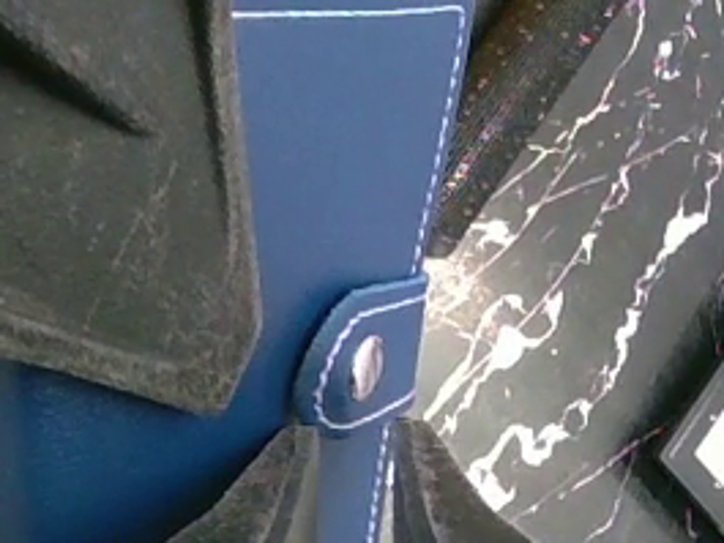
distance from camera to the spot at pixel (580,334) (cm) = 46
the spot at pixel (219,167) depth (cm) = 10
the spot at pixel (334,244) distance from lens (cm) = 13
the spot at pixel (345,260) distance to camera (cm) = 14
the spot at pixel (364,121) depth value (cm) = 13
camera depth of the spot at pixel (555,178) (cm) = 47
